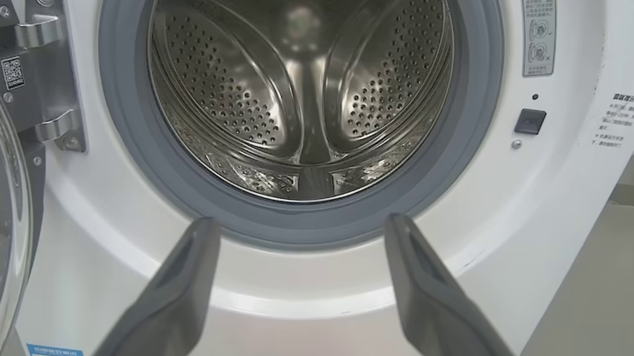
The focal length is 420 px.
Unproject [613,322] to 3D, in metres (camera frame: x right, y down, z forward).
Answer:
(0.613, 0.300, 0.855)

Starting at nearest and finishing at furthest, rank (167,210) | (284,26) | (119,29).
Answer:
(119,29) → (167,210) → (284,26)

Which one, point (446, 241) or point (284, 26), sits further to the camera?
point (284, 26)

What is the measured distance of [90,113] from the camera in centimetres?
36.3

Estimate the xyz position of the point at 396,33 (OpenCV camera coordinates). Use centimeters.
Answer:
(13.0, -23.5, 69.1)

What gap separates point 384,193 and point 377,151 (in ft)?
1.109

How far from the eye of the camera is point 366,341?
1.573 ft

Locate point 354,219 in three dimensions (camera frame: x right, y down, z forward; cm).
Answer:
(3.9, 4.4, 42.9)

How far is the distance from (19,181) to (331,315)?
33.9 cm

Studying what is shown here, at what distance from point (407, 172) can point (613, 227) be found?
109.1cm

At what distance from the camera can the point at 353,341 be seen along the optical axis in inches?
18.85

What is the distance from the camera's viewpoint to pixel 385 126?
0.759m

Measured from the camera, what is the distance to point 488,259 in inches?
16.82

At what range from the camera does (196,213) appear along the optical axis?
410 millimetres

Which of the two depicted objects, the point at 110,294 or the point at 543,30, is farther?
the point at 110,294

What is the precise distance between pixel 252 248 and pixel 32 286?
9.55 inches

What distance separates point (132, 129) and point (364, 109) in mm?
458

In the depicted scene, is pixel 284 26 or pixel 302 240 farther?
pixel 284 26

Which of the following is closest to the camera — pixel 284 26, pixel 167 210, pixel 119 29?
pixel 119 29

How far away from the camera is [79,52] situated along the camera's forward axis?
339mm

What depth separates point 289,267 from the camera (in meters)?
0.451

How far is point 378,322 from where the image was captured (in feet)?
1.526

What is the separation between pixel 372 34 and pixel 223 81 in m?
0.264
